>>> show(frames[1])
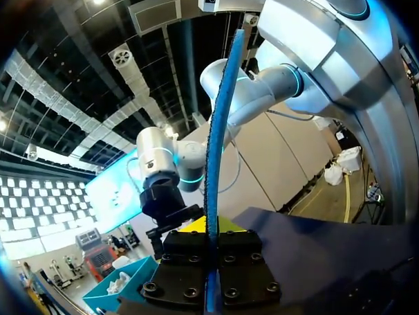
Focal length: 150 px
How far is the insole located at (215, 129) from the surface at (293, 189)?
2.49 metres
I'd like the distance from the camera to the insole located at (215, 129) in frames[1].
0.08 metres
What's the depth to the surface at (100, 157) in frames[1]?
5.50 metres
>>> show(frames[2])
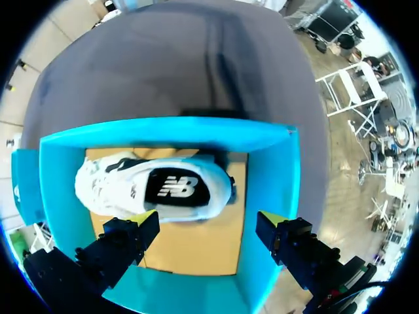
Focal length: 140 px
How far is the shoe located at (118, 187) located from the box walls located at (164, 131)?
0.08 metres
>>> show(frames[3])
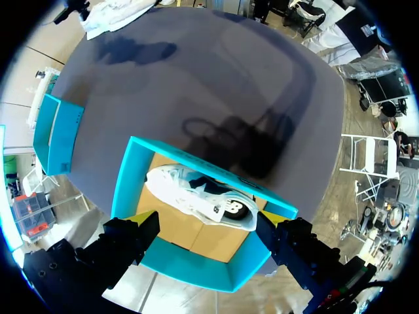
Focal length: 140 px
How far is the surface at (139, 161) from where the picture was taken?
0.30 metres
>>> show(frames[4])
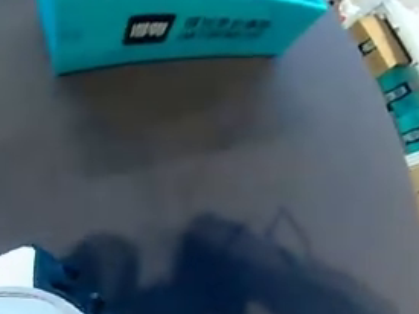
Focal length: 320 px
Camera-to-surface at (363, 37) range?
1.45 metres
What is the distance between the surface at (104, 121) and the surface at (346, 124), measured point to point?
0.43 metres
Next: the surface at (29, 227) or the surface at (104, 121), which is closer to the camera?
the surface at (29, 227)
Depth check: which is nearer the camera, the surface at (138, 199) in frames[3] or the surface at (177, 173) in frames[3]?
the surface at (177, 173) in frames[3]
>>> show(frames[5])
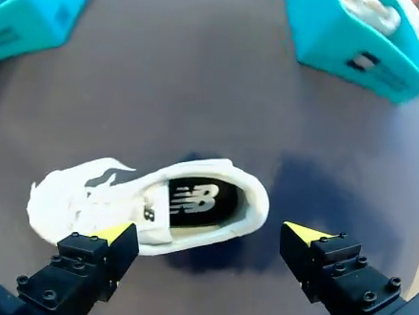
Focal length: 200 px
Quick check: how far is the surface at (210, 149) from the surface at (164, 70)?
0.13 metres
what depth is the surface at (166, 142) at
0.25 metres
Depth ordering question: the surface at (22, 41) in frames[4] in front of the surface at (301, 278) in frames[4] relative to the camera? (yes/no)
yes
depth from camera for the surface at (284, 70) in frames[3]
0.35 metres
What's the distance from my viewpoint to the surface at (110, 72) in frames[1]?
2.93 metres
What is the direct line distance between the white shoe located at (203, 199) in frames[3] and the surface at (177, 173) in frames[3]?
0.09 metres
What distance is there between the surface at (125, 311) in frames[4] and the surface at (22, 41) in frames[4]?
0.37 metres
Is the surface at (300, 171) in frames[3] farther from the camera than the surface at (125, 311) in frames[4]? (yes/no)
yes
